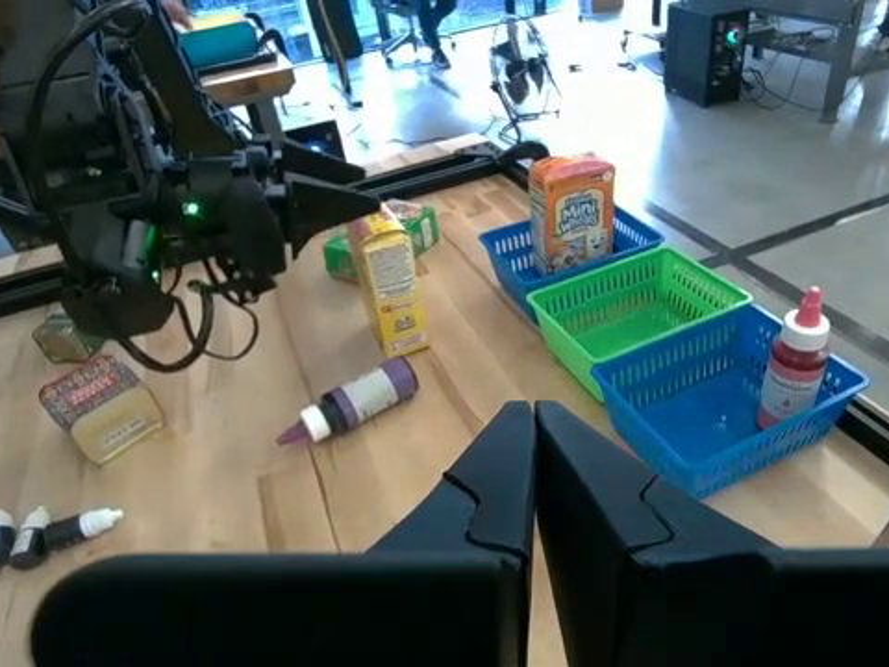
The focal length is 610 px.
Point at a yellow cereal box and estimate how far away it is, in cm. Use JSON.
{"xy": [380, 239], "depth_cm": 49.4}
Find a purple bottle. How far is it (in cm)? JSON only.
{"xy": [384, 388], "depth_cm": 48.8}
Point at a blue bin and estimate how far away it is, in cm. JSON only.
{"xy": [680, 386], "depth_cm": 47.9}
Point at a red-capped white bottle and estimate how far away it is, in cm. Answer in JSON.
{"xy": [795, 371], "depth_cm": 39.4}
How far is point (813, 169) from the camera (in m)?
2.64
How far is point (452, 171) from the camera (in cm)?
86.0
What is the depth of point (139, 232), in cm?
40.0
